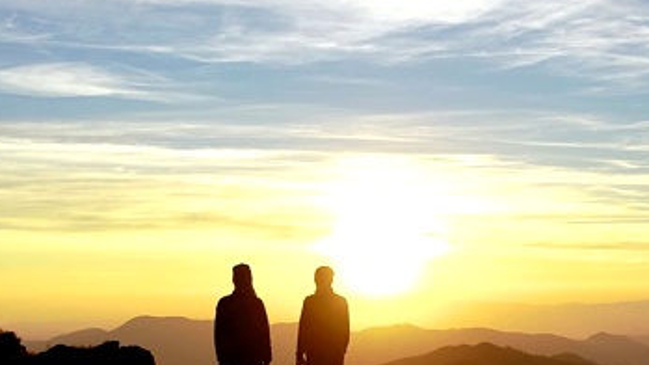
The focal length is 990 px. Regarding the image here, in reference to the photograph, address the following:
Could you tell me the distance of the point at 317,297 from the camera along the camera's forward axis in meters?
18.4

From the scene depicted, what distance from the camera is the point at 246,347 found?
18.3 metres

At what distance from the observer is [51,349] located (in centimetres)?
1845

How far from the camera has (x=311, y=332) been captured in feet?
60.8

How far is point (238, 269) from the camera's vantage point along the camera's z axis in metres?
18.1
